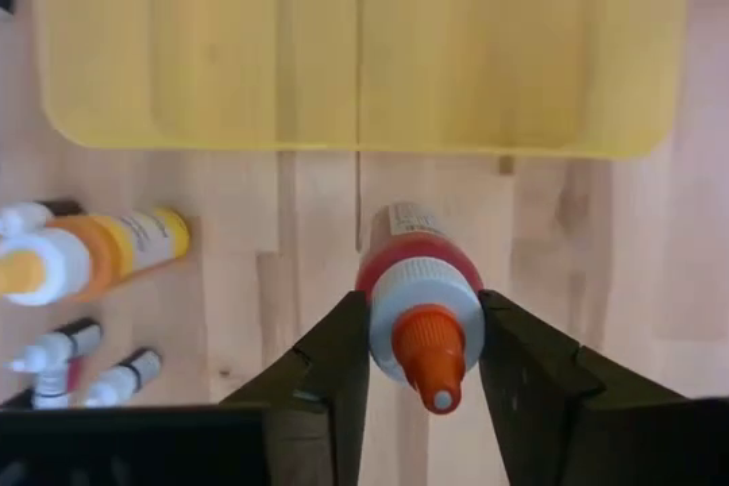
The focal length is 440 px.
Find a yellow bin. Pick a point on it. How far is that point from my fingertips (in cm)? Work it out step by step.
Where the fingertips would meet: pixel (430, 315), depth ≈ 10.9 cm
Yellow bin: pixel (501, 76), depth ≈ 23.8 cm
Ahead = object depth − fingertip depth = 23.8 − 10.9 = 12.9 cm
Right of the fingertips ≈ 5.1 cm
Down from the fingertips ≈ -10.8 cm
Distance = √(ahead² + right² + down²) = √(12.9² + 5.1² + (-10.8)²) = 17.6 cm
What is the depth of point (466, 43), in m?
0.236
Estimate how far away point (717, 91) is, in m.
0.239
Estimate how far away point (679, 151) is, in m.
0.244
